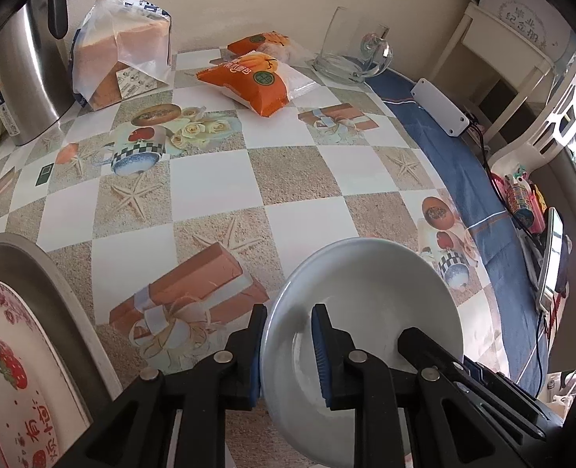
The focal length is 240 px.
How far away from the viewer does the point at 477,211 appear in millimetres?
240

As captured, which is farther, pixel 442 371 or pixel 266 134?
pixel 266 134

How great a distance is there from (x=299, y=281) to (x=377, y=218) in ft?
0.362

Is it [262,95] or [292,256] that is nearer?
[292,256]

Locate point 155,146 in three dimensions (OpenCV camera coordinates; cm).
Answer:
(-11.3, -7.7, 17.6)

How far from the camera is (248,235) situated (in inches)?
6.22

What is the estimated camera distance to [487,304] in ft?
0.583

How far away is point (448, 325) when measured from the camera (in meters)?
0.115

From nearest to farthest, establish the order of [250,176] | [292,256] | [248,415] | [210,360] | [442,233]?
[210,360], [248,415], [292,256], [250,176], [442,233]

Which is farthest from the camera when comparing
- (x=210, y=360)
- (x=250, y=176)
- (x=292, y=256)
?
(x=250, y=176)

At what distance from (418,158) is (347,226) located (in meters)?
0.154

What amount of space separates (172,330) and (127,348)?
1.29 inches

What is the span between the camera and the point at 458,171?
266 mm

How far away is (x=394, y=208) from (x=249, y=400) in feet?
0.624

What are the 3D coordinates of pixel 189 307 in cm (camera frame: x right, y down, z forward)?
(-5.8, 4.3, 12.9)

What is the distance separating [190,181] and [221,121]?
7.6 centimetres

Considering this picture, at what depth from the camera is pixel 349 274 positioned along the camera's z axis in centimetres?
13.4

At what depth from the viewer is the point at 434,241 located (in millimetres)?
195

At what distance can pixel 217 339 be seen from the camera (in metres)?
0.125

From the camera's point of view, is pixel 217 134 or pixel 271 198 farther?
pixel 217 134

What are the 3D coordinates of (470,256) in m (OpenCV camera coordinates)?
(0.191, 0.020, 0.199)

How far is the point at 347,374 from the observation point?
0.225 ft

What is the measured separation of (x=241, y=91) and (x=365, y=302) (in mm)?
211
